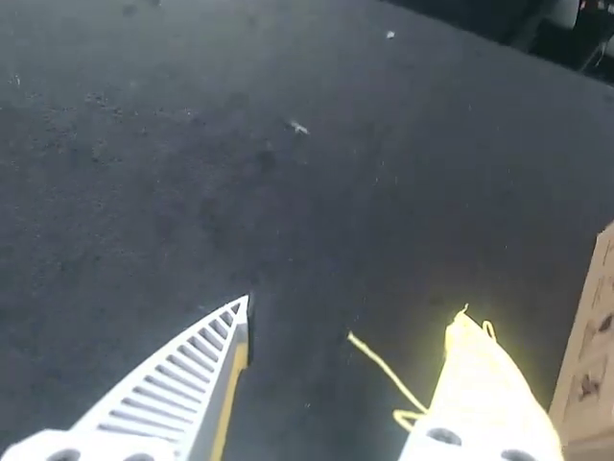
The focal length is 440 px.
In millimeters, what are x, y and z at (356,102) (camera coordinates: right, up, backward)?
(44, 91, -323)

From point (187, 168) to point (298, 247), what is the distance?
3.39 inches

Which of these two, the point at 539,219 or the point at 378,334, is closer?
the point at 378,334

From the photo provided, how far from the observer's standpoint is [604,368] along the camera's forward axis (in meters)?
0.175

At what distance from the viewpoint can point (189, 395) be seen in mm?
90

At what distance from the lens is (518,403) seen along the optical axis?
0.085m

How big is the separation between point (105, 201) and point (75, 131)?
2.43 inches

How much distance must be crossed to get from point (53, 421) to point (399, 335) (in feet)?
0.524

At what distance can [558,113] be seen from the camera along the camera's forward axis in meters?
0.342

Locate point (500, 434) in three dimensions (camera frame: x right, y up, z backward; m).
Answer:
(0.035, -0.036, -0.076)

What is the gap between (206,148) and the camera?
0.279 m

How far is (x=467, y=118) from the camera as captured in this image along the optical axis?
32.6 centimetres

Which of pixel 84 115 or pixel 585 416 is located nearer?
pixel 585 416

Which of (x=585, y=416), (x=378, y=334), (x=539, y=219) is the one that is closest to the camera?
(x=585, y=416)

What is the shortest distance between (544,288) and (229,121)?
218 millimetres

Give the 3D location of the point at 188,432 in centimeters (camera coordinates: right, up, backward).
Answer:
(-2.0, -3.8, -8.0)

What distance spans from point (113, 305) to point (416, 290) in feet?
0.510

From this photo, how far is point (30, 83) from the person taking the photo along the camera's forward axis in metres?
0.297

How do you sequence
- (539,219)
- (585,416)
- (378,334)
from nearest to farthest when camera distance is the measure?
(585,416) < (378,334) < (539,219)

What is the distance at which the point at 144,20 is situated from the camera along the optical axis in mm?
353

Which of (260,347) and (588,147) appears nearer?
(260,347)

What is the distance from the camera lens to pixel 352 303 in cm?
22.7

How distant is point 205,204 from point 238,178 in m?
0.028
